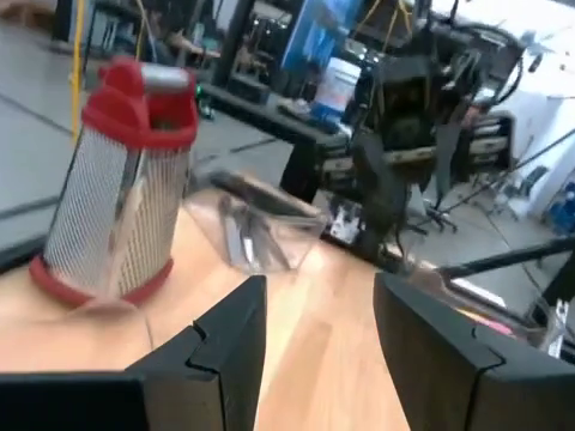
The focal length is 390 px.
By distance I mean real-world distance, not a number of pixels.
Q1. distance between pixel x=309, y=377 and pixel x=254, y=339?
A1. approximately 15.8in

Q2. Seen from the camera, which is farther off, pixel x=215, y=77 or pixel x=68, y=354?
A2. pixel x=215, y=77

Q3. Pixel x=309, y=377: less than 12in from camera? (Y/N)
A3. N

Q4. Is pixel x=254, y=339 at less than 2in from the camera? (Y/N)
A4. N

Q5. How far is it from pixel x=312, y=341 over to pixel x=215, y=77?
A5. approximately 38.6in

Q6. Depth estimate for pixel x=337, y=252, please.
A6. approximately 32.0in

